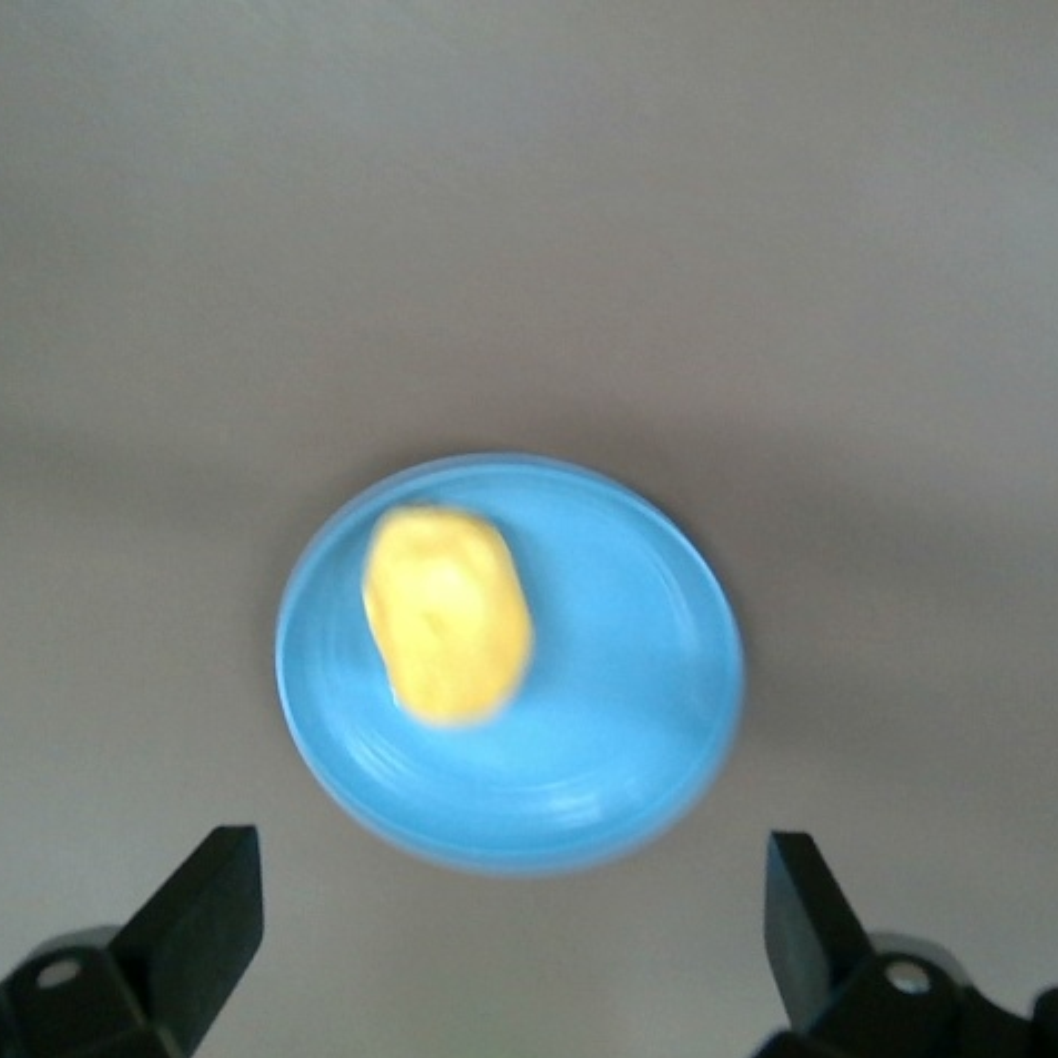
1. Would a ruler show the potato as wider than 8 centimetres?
no
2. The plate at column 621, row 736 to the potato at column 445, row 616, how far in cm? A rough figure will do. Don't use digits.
twelve centimetres
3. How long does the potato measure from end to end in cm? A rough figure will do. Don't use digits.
nine centimetres
